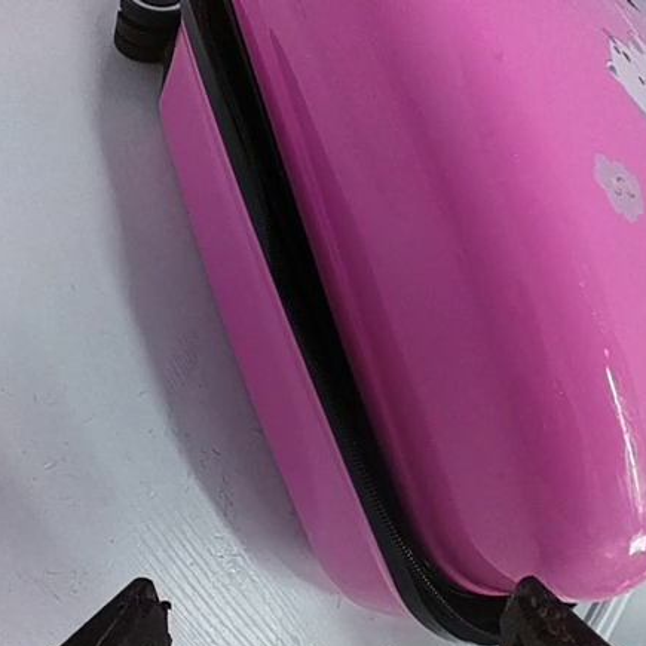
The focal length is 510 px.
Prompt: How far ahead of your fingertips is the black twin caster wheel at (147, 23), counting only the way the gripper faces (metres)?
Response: 0.282 metres

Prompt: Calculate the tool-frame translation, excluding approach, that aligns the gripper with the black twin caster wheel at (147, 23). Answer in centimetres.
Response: 12.9 centimetres to the left, 16.7 centimetres up

